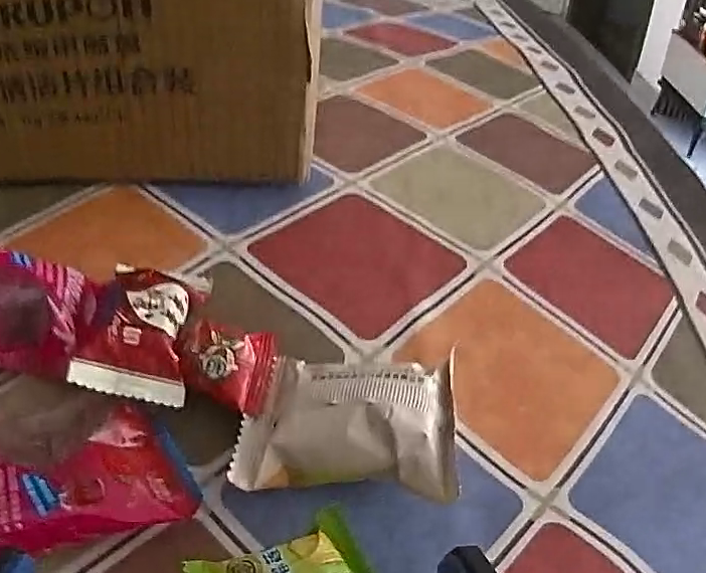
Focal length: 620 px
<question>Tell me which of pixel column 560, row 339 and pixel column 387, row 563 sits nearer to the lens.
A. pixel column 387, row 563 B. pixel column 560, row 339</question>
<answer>A</answer>
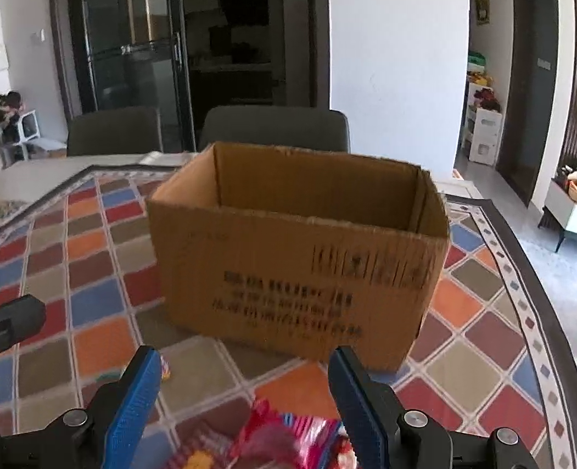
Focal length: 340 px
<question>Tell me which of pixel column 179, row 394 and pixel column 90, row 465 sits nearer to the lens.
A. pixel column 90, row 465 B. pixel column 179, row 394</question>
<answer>A</answer>
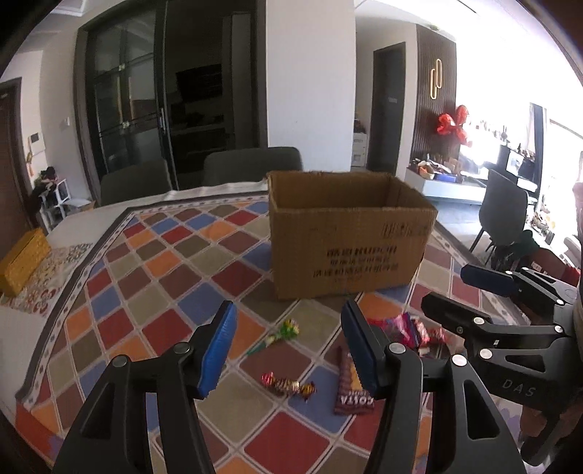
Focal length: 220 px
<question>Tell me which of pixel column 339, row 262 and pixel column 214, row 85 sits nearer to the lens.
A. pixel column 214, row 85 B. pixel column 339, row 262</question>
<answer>B</answer>
